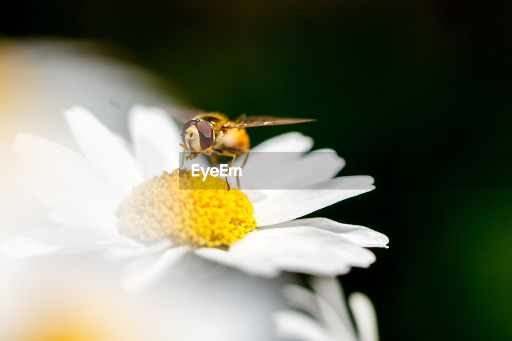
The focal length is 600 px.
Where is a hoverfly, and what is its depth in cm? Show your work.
Location: (220, 132)
Edges: (180, 134), (315, 120)
Apparent size = √((315 - 180)² + (134 - 120)²) = 136 px
True size ≈ 1.4 cm
Distance from the camera = focal length · true size / apparent size = 600 · 1.4 / 136 = 6.2 cm
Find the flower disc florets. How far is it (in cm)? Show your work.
Location: (186, 212)
Edges: (120, 209), (252, 214)
Apparent size = √((252 - 120)² + (214 - 209)²) = 132 px
True size ≈ 1.1 cm
Distance from the camera = focal length · true size / apparent size = 600 · 1.1 / 132 = 5.0 cm
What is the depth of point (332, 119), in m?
0.084
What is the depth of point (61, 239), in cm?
4.5
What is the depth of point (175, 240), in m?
0.048
